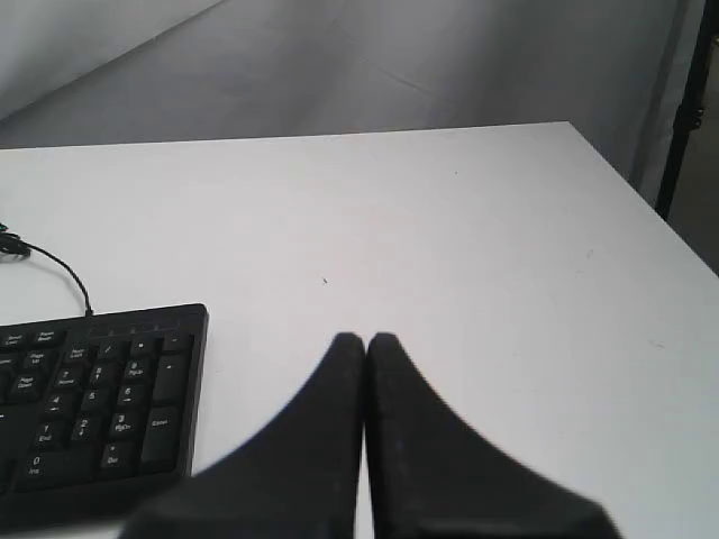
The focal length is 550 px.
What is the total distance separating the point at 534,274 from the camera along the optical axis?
414 mm

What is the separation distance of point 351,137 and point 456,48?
28.1cm

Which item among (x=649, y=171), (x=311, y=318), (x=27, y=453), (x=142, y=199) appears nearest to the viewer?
(x=27, y=453)

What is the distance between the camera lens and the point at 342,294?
0.401 metres

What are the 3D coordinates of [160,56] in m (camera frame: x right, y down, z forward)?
(-0.287, -0.275, 0.805)

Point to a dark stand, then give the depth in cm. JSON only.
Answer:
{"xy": [686, 107], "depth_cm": 84.5}

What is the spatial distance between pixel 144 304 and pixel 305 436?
1.164ft

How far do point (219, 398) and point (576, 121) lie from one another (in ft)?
2.533

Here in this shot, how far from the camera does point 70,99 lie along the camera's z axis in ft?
2.728

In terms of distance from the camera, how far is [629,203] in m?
0.494

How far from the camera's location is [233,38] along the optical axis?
79.6cm

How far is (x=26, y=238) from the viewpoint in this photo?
47.5 centimetres

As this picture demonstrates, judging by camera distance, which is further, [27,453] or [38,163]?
[38,163]

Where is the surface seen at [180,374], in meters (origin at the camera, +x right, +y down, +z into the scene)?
(-0.099, 0.070, 0.307)

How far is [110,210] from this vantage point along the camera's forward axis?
512 mm

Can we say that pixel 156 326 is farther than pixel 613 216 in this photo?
No

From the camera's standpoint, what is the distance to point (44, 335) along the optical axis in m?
0.336

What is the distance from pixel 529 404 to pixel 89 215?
0.410m
